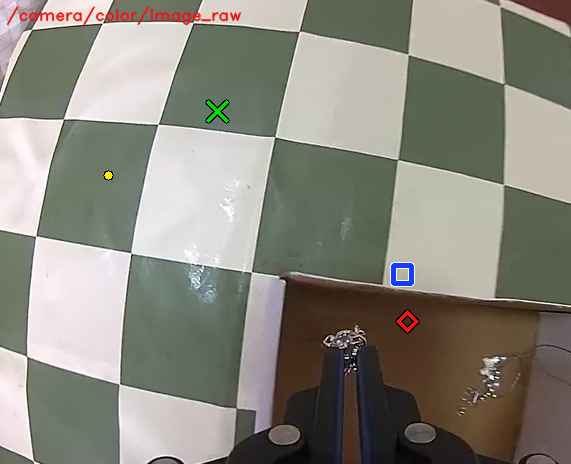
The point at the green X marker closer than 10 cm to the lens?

No.

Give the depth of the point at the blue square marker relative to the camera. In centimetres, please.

Estimated at 22.0 cm.

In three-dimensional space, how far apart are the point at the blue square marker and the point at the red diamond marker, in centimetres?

About 2.8 cm, straight-line.

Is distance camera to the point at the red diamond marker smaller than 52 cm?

Yes.

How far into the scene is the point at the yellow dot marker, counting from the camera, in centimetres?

Roughly 22.6 cm.

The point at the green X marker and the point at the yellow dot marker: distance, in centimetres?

approx 7.9 cm

